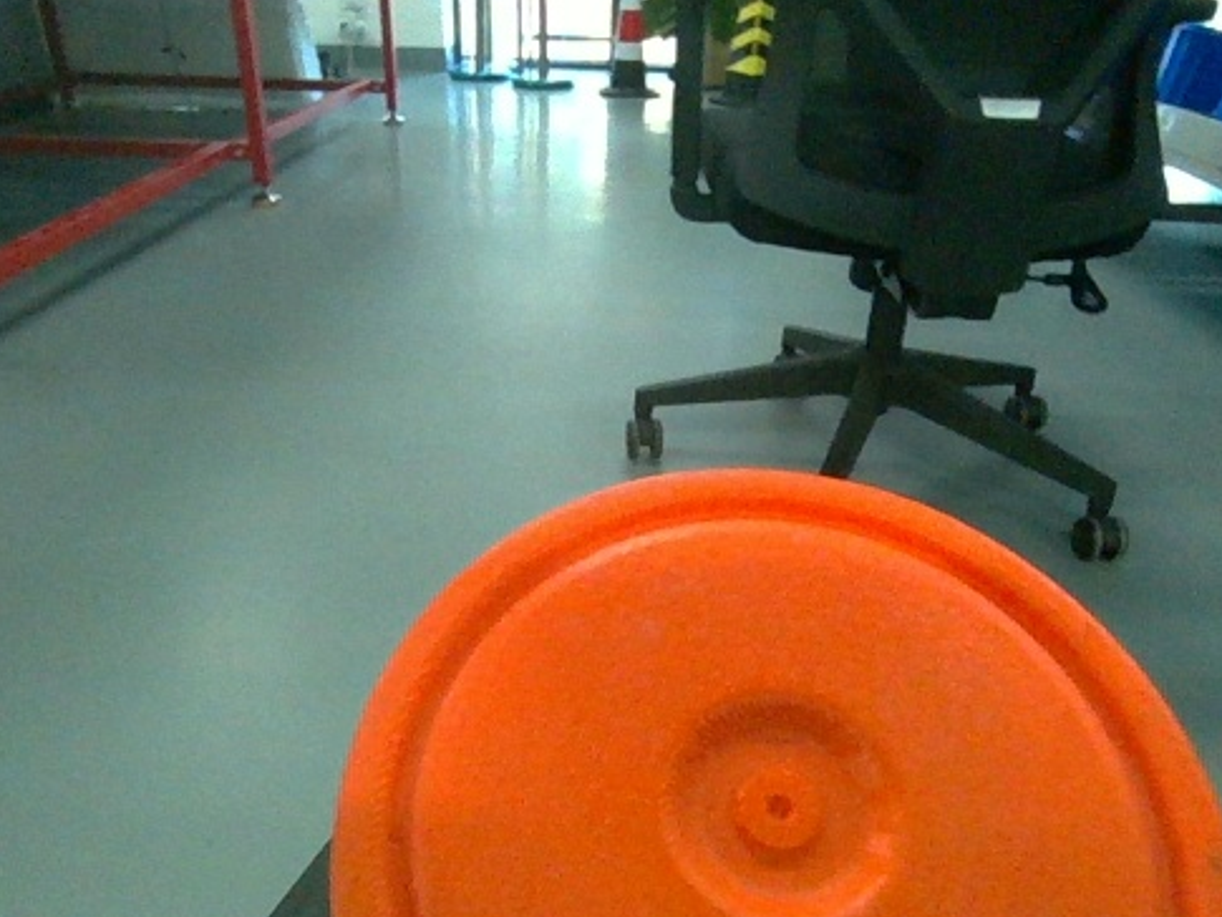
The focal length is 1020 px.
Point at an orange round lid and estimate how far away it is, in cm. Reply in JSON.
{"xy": [762, 799], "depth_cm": 6.3}
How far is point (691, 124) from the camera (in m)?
1.253
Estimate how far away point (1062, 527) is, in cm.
131.1
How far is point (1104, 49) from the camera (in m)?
0.970
